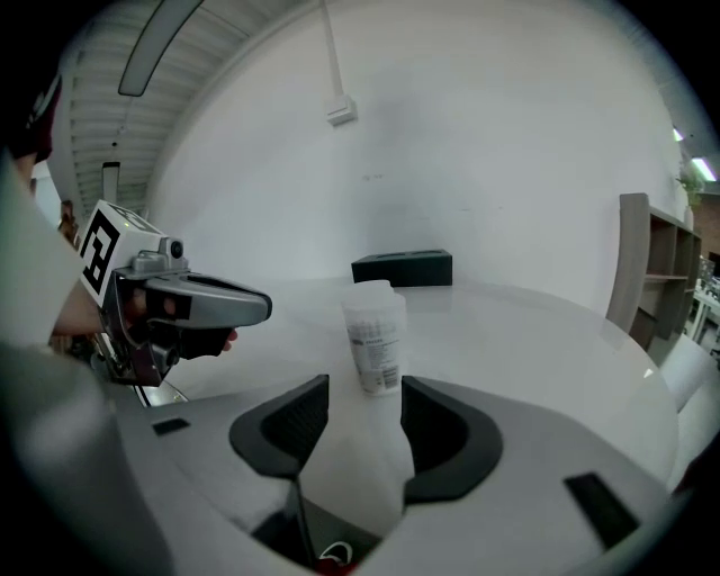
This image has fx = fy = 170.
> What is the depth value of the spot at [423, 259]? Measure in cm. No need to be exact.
Somewhere near 36 centimeters.
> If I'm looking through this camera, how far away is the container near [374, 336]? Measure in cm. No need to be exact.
About 10 centimeters.
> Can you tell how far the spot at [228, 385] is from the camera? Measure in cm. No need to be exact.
Depth: 15 centimeters.
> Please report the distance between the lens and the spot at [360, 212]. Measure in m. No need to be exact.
Around 0.51 meters.
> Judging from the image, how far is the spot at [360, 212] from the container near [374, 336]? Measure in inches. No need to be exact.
My estimate is 19 inches.
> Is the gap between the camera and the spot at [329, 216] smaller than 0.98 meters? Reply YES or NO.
YES
